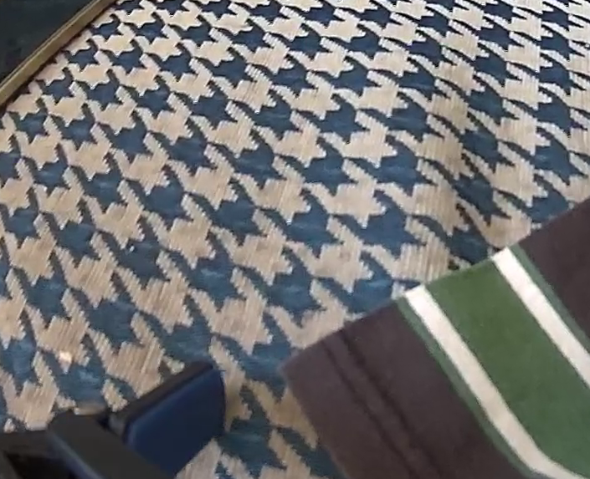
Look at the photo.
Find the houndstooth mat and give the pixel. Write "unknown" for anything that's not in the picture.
[206, 167]
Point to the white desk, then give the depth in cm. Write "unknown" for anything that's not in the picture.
unknown
